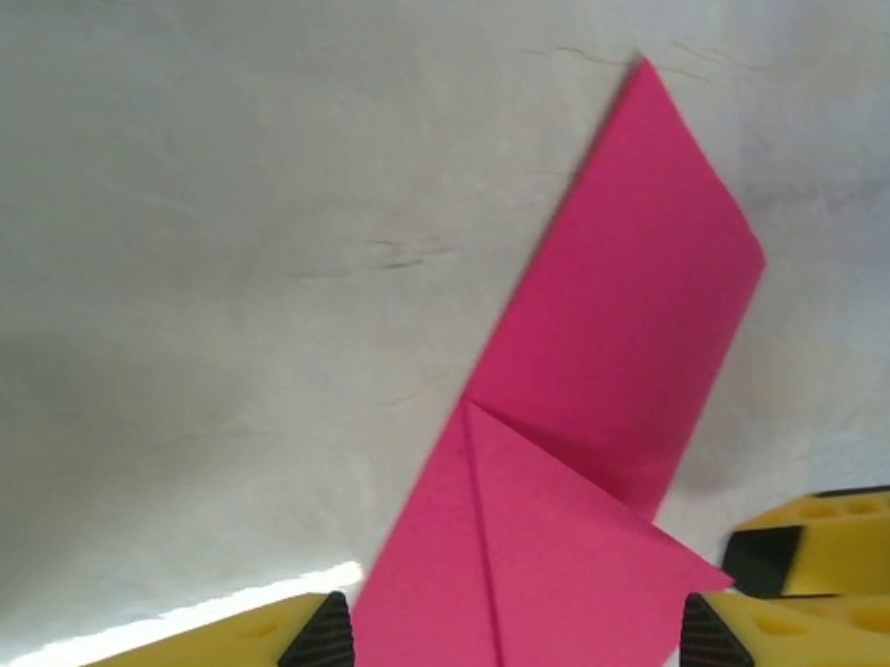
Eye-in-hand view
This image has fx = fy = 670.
The gap between the jaw tips and the paper at [516, 611] is about 8.6 cm.
